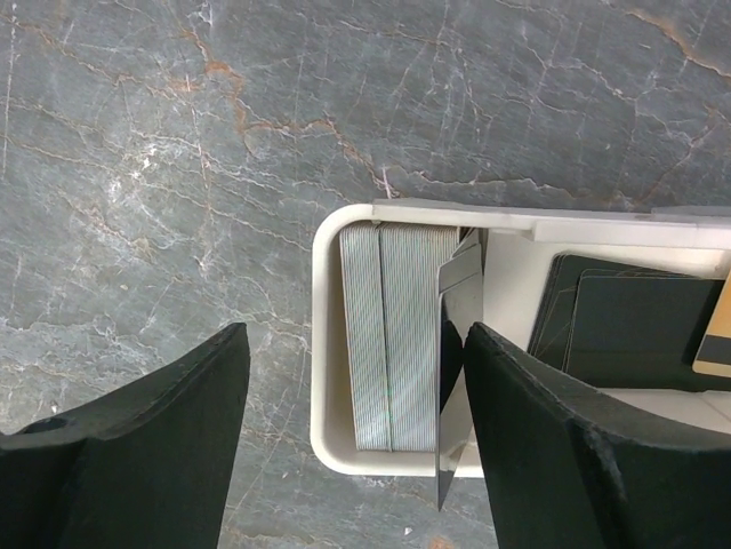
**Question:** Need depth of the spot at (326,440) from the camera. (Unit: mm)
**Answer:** 178 millimetres.

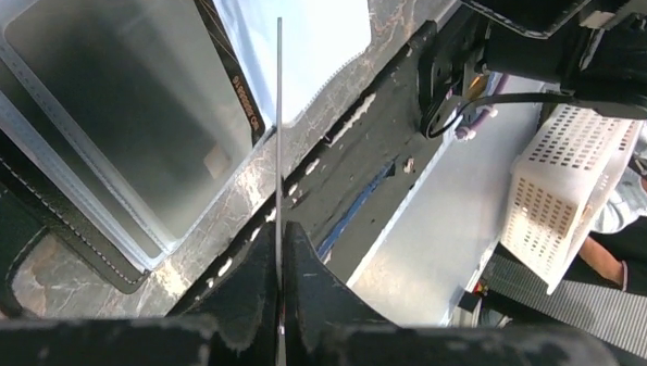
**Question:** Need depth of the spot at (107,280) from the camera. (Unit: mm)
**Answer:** 147 millimetres.

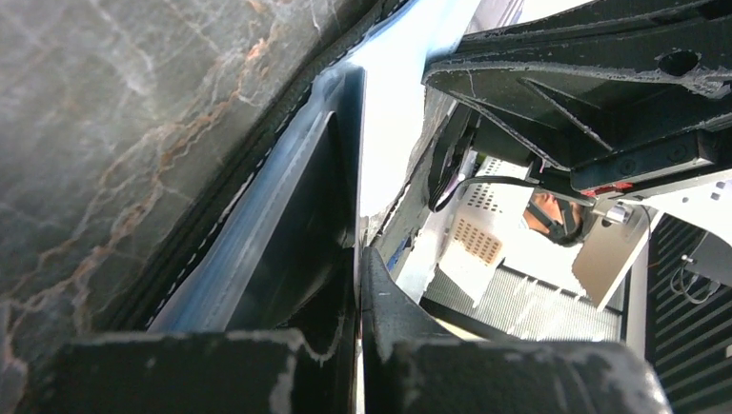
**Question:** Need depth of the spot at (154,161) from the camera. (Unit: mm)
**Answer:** 60 millimetres.

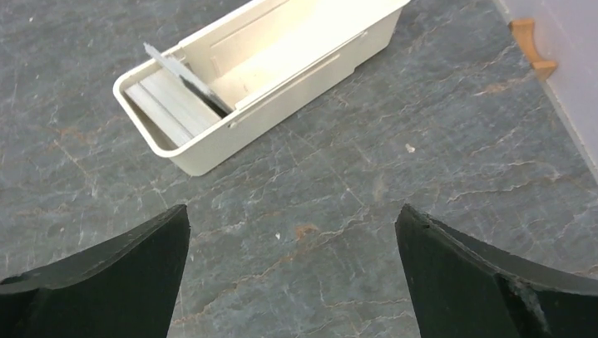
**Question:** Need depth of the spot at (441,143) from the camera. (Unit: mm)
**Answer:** 333 millimetres.

